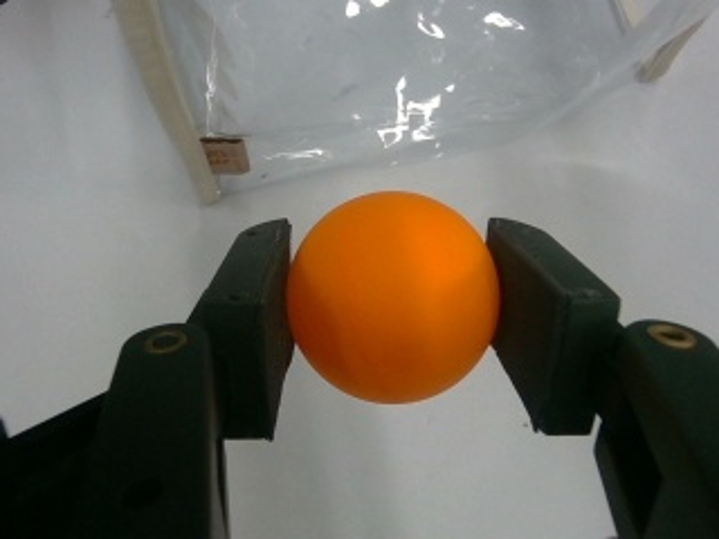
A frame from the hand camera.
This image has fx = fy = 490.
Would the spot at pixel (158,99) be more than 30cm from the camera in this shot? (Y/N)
N

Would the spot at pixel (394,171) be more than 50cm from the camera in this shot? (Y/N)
N

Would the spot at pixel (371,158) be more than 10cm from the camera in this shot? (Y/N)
Y

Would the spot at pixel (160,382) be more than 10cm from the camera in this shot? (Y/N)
N

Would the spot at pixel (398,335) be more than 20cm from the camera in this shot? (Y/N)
N

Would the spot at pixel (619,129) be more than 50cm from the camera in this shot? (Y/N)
N

